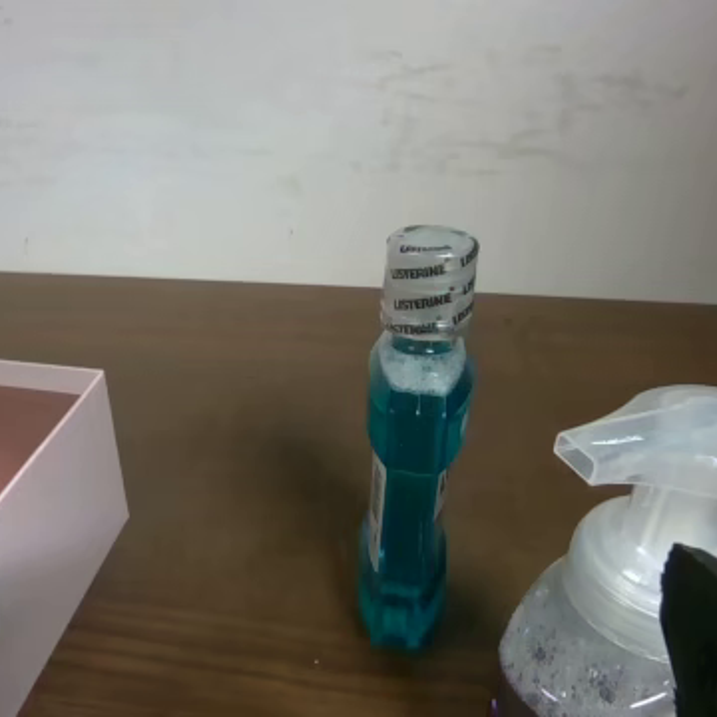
**Question:** Does the direction the gripper faces take it within 4 centimetres of the small bottle seen at (694, 445)?
**Answer:** Nope

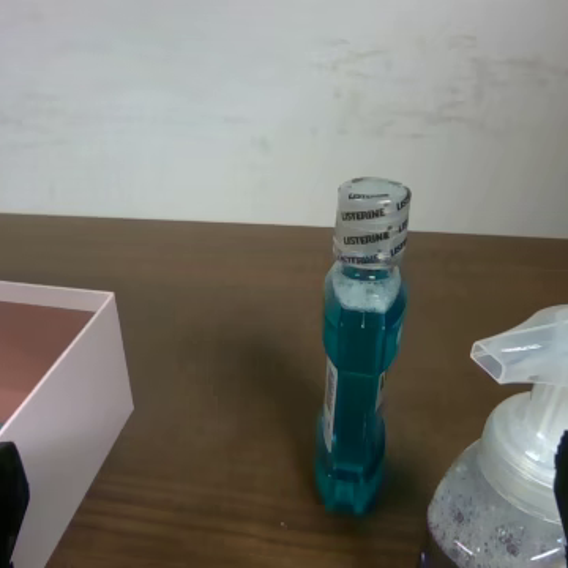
**Question:** Does the direction the gripper faces take it within 3 centimetres of the blue mouthwash bottle seen at (363, 284)?
**Answer:** Nope

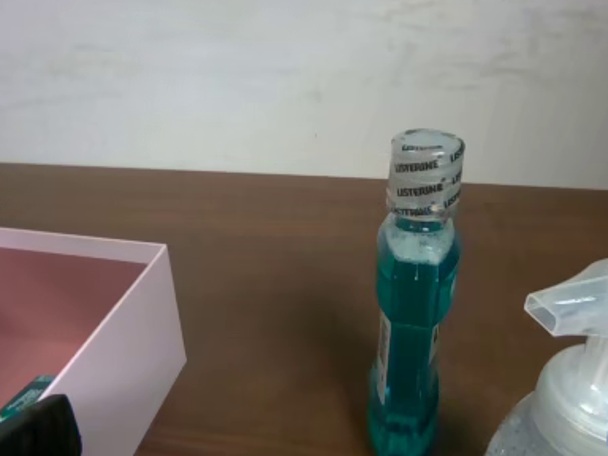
**Question:** Does the direction the gripper faces take it within 1.9 centimetres of the blue mouthwash bottle seen at (417, 236)?
**Answer:** Nope

